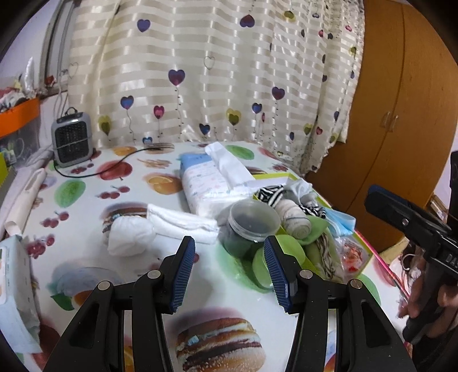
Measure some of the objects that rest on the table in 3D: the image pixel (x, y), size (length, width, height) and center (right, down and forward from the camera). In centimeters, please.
- crumpled white cloth: [129, 235]; [5.9, 4.2, 5.1]; [-11.9, 7.2, 18.8] cm

